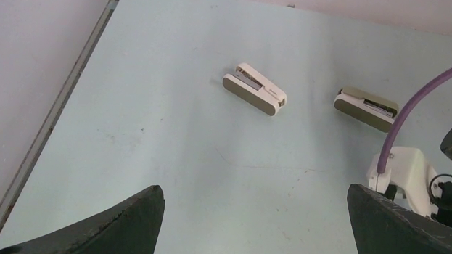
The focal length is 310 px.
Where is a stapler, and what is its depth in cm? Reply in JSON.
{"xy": [246, 83], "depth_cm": 49.9}
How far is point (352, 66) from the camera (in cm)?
59.4
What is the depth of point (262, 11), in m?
0.641
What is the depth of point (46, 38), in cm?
46.7
